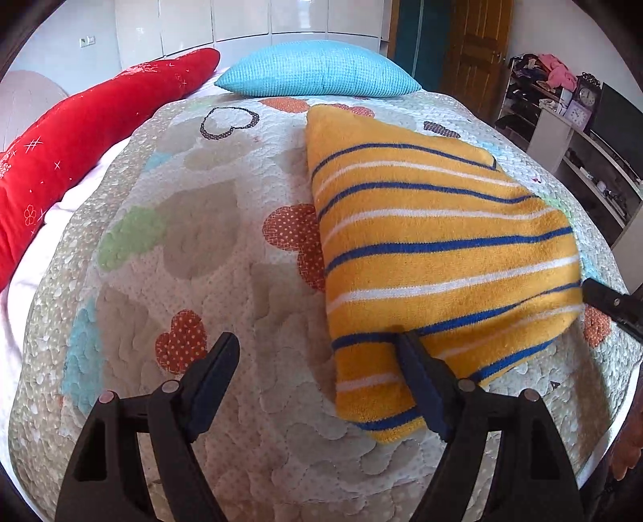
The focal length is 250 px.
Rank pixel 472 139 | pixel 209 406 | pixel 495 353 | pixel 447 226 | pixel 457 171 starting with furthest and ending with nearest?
pixel 472 139 → pixel 457 171 → pixel 447 226 → pixel 495 353 → pixel 209 406

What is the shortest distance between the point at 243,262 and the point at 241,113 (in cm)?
33.9

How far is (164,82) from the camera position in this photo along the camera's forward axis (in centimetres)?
43.3

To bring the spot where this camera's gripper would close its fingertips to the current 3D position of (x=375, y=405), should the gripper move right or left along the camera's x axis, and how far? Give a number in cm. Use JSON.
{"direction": "right", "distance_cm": 2.6}

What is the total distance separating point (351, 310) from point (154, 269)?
0.16 metres

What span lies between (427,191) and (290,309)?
115 millimetres

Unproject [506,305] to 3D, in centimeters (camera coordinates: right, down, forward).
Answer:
(10.6, 2.0, 10.8)

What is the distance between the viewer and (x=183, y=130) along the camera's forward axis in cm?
33.8

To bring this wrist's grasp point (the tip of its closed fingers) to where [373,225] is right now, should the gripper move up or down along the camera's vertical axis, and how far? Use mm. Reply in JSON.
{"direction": "up", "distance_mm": 59}

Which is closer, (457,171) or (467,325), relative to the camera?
(467,325)

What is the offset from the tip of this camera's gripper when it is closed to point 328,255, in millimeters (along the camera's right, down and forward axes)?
(6, -43, 11)

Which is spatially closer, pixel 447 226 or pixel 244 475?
pixel 244 475

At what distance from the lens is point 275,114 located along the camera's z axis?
36.1 centimetres

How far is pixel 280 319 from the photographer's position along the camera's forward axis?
150 millimetres

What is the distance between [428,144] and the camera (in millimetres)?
173

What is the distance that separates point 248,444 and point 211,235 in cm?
16.0

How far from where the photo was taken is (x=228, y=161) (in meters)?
0.27

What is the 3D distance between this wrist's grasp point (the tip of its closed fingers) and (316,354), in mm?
15

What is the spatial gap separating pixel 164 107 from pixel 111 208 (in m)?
0.43

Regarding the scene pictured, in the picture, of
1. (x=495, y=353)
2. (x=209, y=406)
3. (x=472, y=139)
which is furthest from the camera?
(x=472, y=139)

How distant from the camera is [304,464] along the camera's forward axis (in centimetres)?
9.6

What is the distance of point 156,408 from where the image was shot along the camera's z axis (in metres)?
0.06

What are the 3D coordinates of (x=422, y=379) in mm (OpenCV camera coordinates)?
(39, 41, 80)

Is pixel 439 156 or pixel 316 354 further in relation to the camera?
pixel 439 156

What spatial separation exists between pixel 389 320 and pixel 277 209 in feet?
0.47

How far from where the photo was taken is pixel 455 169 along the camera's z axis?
15.5cm

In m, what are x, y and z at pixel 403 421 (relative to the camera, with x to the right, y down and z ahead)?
(0.038, 0.067, 0.090)
